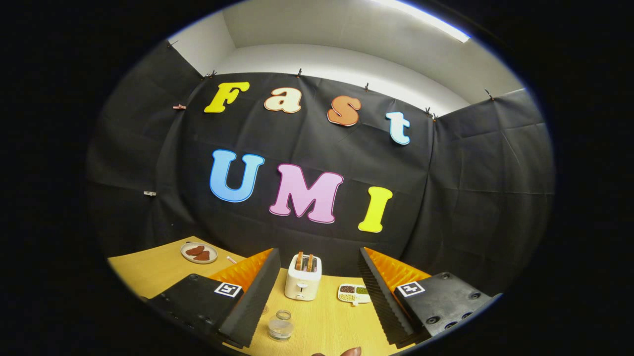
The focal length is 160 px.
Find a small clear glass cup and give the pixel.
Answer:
(281, 324)

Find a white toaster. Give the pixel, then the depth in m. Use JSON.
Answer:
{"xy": [302, 283], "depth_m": 0.438}

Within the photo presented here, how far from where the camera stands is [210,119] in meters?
0.795

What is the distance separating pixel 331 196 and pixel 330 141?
32.9cm

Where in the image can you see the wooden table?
(327, 321)

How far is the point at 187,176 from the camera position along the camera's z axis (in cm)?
76.7

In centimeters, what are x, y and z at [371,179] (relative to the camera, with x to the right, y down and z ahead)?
(26.6, -3.2, 83.5)

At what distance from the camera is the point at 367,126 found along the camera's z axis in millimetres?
860

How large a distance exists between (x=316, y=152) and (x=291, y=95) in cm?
46.8

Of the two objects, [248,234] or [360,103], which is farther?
[360,103]

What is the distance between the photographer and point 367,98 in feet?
2.884

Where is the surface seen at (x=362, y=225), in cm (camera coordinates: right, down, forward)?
(21.5, 25.1, 81.5)

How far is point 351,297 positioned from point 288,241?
1.500 feet

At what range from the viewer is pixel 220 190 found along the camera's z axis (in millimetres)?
779

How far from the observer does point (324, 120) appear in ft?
2.767

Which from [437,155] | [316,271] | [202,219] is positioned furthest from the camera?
[437,155]

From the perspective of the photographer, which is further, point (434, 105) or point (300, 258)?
point (434, 105)

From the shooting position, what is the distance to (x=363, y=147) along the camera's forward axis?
85.0cm

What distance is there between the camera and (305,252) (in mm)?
788

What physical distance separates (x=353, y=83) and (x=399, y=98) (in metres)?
0.356
